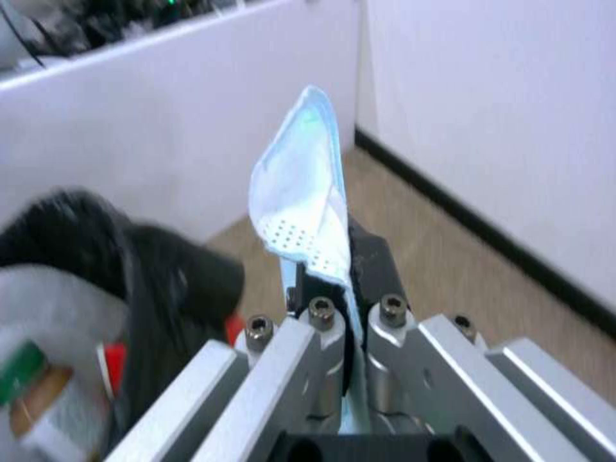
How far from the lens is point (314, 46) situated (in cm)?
80.0

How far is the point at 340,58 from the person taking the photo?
86.6cm

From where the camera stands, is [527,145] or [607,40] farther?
[527,145]

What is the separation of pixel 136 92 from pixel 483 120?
72.5 cm

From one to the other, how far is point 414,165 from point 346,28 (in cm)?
33.9

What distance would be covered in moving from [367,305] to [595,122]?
66.8cm

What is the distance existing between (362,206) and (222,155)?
41.9 centimetres

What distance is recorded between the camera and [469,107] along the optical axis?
0.708 metres

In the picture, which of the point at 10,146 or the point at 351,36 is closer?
the point at 10,146

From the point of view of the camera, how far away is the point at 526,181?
2.162 feet

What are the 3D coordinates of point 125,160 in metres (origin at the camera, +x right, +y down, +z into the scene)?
(-0.365, -0.111, 0.621)

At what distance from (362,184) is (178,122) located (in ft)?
1.849

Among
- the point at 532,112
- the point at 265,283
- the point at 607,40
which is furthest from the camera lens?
the point at 265,283

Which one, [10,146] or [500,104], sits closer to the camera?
[10,146]

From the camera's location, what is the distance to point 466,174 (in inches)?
30.12

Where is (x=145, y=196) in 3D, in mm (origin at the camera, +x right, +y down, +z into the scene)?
(-351, -62, 673)

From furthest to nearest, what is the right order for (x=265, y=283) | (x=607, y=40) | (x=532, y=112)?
(x=265, y=283) > (x=532, y=112) > (x=607, y=40)

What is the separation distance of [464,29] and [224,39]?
0.511 meters

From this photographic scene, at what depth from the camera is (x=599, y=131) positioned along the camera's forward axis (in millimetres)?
535

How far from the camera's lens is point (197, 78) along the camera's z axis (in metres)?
0.649

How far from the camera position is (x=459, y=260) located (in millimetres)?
804

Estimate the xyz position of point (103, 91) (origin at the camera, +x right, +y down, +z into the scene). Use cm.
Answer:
(-36.6, -19.2, 55.4)

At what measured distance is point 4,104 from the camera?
1.588ft
